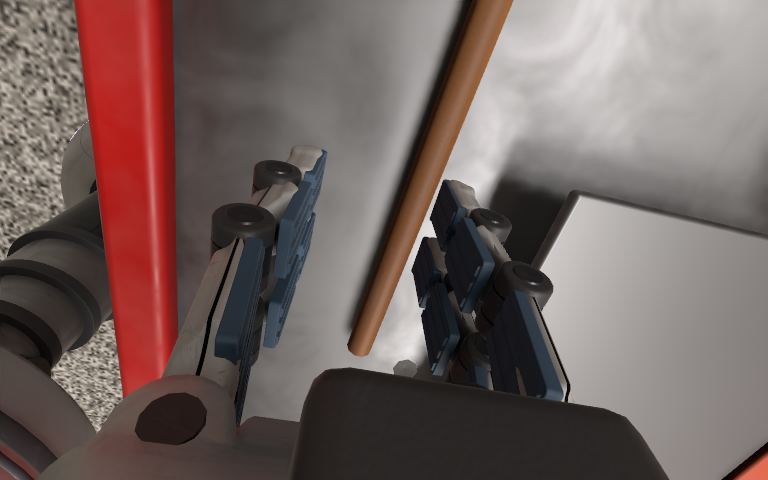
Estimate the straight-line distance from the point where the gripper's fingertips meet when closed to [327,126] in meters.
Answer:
0.092

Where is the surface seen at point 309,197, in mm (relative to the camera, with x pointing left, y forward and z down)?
(23, 118, -13)

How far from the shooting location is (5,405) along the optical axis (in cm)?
29.4

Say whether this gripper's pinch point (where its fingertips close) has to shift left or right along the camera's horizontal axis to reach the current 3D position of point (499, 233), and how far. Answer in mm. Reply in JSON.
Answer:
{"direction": "right", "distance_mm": 43}

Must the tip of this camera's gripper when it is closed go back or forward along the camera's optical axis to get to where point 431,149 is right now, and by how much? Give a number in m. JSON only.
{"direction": "forward", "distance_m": 0.053}

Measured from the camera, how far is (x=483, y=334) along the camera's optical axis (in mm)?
109

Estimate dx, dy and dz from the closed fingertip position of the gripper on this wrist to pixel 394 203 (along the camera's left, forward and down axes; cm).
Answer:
(-1.1, 8.6, -2.2)

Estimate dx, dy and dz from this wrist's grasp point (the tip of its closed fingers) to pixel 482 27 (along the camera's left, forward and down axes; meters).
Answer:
(-0.049, 0.025, -0.096)

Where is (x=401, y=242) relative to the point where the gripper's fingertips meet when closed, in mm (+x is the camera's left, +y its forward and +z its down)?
(-15, 80, 2)

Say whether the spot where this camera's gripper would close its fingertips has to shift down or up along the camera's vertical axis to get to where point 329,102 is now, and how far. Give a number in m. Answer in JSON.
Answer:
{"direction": "up", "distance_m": 0.073}

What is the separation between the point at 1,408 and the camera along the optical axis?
0.291m

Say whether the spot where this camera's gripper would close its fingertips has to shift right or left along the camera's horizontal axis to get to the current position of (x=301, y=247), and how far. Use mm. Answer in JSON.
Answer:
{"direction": "left", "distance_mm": 26}

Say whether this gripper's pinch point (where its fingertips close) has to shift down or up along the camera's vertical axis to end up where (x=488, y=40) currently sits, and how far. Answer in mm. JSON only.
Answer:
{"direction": "up", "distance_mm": 91}

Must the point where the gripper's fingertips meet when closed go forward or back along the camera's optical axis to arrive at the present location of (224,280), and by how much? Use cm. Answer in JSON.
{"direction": "back", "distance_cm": 7.6}

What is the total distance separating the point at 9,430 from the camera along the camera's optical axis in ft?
0.951

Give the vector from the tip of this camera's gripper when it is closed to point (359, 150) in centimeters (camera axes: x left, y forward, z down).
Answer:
(1.0, 6.9, -5.0)

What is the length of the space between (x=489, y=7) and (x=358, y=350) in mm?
219

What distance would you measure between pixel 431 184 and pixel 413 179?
10 mm

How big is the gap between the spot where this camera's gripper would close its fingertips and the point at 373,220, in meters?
0.093
